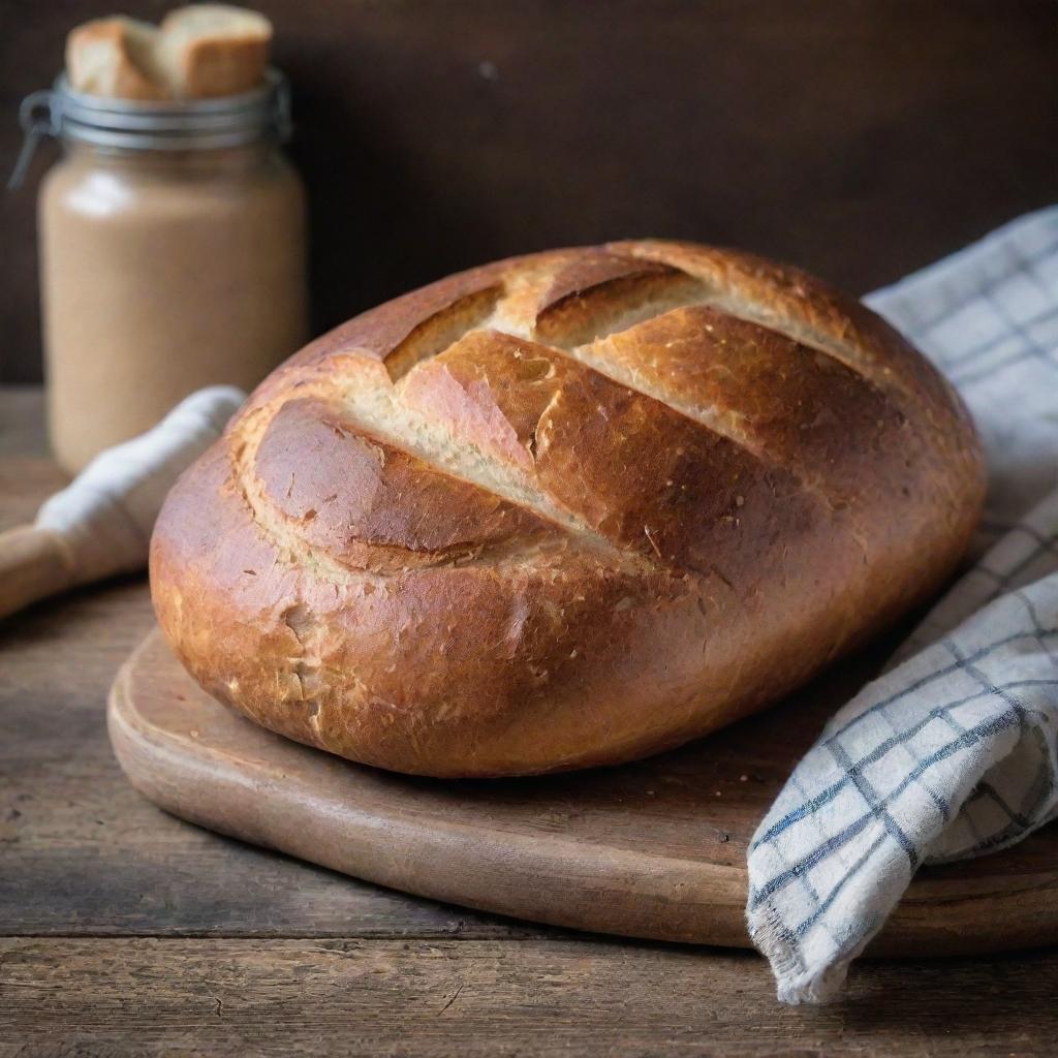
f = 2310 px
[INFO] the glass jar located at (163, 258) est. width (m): 0.103
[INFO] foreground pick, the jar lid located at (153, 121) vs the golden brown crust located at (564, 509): golden brown crust
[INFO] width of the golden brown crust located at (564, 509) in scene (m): 0.149
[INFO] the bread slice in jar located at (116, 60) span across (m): 0.038
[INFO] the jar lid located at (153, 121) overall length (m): 0.099
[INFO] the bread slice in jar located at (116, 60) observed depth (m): 0.843
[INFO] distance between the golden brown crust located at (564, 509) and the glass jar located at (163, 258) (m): 0.264
